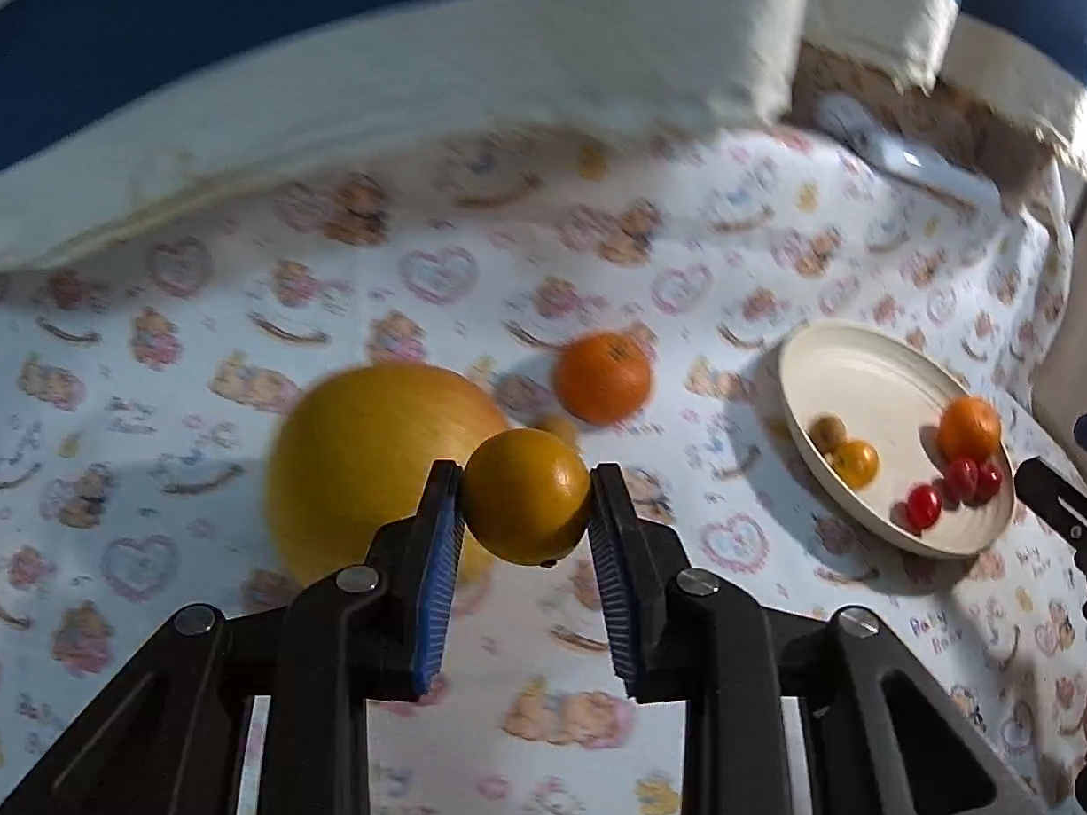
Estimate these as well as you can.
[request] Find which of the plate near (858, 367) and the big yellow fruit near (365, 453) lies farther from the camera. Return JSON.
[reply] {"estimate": "plate"}
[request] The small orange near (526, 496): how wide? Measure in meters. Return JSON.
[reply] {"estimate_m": 0.026}
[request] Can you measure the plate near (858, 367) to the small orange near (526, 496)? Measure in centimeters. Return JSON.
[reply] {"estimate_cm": 33.0}
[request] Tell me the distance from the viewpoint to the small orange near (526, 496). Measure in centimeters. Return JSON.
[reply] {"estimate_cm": 10.5}
